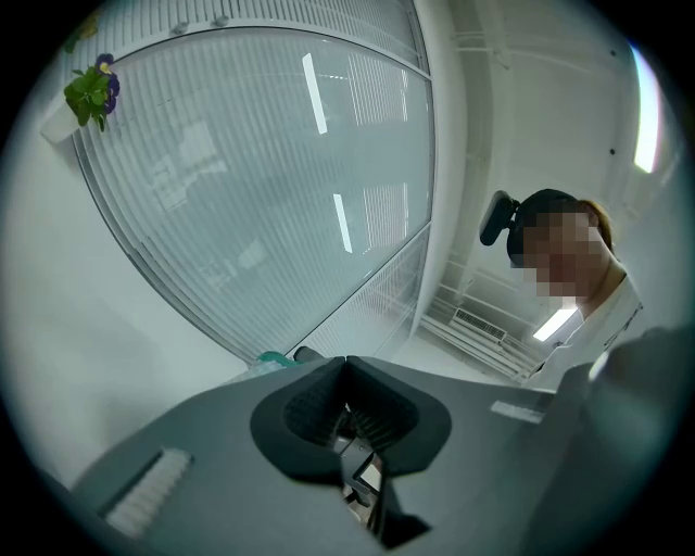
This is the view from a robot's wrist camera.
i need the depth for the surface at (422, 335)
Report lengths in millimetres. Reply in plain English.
The surface at (422, 335) appears at a camera distance of 2771 millimetres.
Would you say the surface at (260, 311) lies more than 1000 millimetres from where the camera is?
No.
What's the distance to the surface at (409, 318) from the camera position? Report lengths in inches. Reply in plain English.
The estimated depth of the surface at (409, 318) from the camera is 81.2 inches.
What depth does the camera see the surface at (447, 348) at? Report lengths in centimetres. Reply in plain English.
Seen from the camera, the surface at (447, 348) lies at a depth of 256.1 centimetres.
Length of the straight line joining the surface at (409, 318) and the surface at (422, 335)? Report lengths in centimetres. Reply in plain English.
The straight-line distance between the surface at (409, 318) and the surface at (422, 335) is 104.1 centimetres.
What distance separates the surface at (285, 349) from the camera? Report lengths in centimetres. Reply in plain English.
Relative to the camera, the surface at (285, 349) sits at a depth of 66.6 centimetres.
